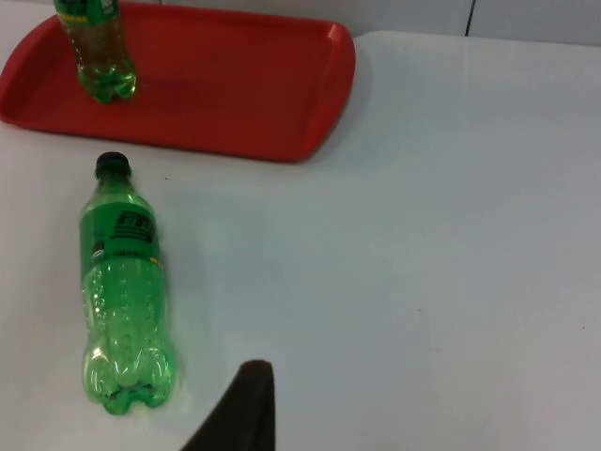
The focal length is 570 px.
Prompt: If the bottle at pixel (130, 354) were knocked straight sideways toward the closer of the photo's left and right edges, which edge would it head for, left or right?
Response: left

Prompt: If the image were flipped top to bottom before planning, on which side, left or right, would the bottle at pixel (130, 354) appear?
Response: left

